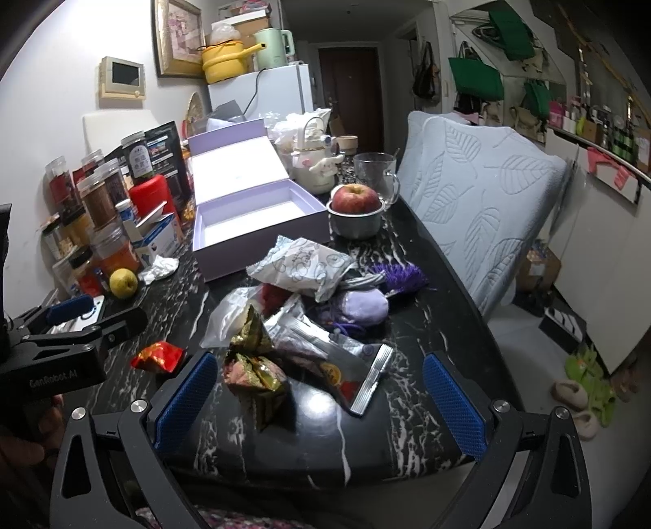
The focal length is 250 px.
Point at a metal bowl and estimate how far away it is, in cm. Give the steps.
Pixel: (356, 226)
Edges: (330, 221), (381, 218)
Size in the image = sqrt((381 - 330)**2 + (221 - 218)**2) = 51 px
Physical size ~ 8.1 cm
Distance = focal length * physical size / size in the image = 250 * 8.1 / 51 = 39.7 cm
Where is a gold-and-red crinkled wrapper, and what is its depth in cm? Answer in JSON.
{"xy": [254, 368], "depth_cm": 18.4}
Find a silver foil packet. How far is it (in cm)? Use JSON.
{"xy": [346, 358], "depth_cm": 20.0}
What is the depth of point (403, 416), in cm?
18.8
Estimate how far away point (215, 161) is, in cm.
56.4
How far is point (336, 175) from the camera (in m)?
0.71
